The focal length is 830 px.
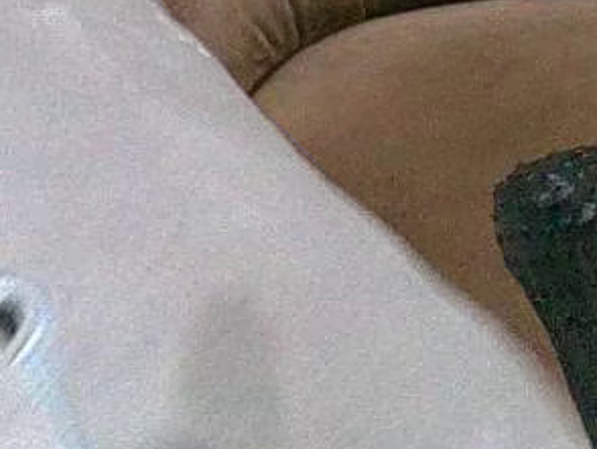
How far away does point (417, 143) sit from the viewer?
670mm

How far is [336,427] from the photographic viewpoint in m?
0.208

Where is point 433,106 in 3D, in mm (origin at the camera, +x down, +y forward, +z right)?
(-99, 707, 110)

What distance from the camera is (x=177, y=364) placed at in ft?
0.671

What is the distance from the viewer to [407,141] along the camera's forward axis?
2.213ft

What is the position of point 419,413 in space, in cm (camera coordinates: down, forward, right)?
(4.6, 21.8, 2.9)

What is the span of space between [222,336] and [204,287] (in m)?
0.016

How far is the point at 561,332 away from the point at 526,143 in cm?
57.2

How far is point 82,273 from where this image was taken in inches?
8.25

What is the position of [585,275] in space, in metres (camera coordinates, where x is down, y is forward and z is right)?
(0.005, 0.092, 0.029)

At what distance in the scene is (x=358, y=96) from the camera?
0.743 meters

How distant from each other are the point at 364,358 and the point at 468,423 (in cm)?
2.9

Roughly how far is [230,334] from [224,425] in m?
0.026

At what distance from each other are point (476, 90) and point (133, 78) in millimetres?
491

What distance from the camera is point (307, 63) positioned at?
821 mm

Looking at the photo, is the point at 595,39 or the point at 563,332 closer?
the point at 563,332

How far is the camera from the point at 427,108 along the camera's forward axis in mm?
705

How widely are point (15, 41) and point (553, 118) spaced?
0.507 metres

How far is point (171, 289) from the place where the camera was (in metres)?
0.221
